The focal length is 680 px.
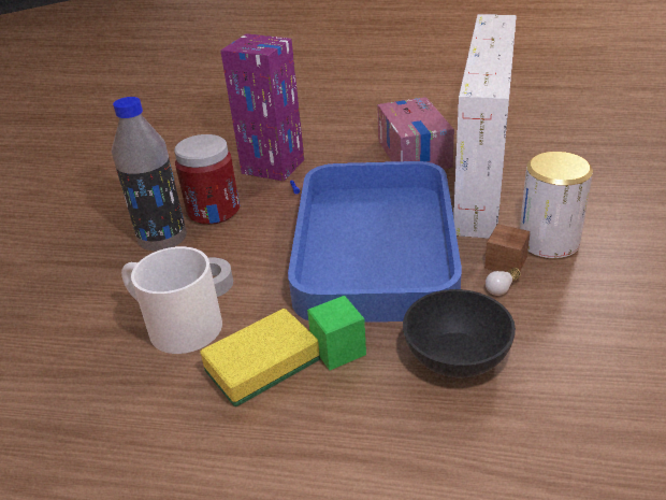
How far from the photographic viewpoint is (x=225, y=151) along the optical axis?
882 millimetres

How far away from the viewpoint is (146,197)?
2.739 feet

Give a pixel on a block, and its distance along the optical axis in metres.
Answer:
(337,331), 0.665 metres

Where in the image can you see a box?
[482,126]

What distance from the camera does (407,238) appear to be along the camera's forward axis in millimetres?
861

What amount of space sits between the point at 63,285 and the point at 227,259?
0.194 metres

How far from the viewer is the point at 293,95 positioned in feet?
3.206

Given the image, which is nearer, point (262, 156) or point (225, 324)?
point (225, 324)

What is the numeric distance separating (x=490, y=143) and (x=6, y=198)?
2.275 ft

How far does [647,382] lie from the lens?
645 millimetres

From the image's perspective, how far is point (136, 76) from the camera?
137.0 cm

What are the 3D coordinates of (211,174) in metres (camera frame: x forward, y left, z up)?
(0.874, 0.154, 0.095)

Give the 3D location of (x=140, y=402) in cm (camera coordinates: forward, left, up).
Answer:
(67.5, 18.7, -14.8)

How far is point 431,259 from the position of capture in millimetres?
821

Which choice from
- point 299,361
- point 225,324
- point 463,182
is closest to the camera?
point 299,361

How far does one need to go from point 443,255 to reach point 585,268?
0.168 m

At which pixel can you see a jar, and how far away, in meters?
[206, 179], 0.876 meters

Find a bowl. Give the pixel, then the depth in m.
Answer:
(459,332), 0.713 m

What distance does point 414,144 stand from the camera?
0.965m

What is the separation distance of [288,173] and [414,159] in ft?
0.607
